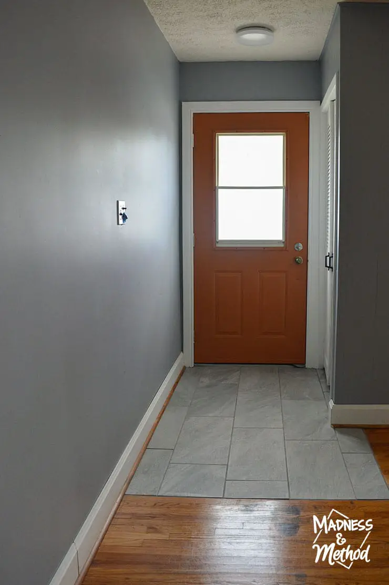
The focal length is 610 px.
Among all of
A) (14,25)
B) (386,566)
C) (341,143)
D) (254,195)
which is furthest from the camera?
(254,195)

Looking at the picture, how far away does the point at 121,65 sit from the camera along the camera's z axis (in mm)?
2844

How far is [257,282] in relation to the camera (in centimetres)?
500

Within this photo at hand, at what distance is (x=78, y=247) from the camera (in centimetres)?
214

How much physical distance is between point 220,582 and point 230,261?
3150mm

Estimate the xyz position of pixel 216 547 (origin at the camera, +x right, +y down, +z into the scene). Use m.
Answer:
(0.08, 0.98, 2.34)

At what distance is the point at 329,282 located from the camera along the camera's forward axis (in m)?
4.48

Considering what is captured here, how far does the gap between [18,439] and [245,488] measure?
1.51 m

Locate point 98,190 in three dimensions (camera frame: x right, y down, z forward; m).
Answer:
(-0.38, -0.41, 2.42)

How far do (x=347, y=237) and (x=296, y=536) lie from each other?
5.78ft

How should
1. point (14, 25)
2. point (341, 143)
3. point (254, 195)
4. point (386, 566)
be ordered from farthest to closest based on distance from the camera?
point (254, 195), point (341, 143), point (386, 566), point (14, 25)

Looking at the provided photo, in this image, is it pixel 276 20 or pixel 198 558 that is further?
pixel 276 20

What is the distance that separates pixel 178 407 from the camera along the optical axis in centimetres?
404

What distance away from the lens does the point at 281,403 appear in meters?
4.09

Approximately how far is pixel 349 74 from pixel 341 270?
43.3 inches

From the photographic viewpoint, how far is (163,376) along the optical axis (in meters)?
4.12

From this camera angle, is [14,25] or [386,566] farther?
[386,566]

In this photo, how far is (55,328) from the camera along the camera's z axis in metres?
1.91

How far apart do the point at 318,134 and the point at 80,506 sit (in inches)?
140

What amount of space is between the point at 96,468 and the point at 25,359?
902 millimetres

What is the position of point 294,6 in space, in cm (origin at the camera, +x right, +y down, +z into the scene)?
(57, -164, 350)

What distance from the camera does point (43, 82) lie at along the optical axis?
180 cm

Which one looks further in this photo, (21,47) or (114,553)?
(114,553)
